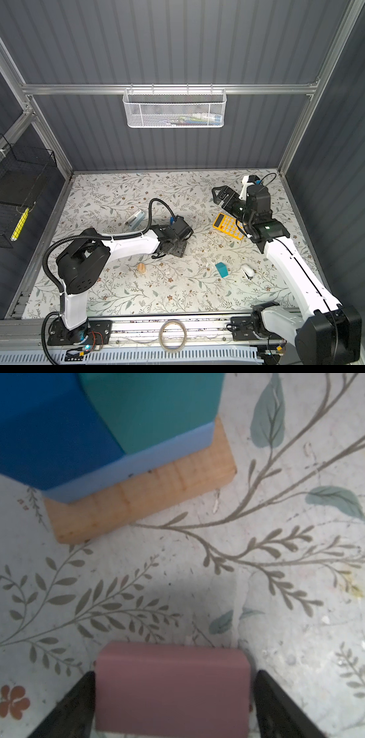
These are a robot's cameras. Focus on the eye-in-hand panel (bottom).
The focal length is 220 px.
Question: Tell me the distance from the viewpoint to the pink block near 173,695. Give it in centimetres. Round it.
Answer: 9

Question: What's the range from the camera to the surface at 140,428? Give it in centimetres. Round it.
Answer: 6

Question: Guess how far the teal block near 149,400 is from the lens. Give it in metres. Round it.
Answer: 0.05

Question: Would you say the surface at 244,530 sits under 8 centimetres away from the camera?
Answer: no

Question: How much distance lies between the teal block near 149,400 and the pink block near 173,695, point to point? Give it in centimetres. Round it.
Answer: 9

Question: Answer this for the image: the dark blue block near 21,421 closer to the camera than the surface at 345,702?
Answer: yes

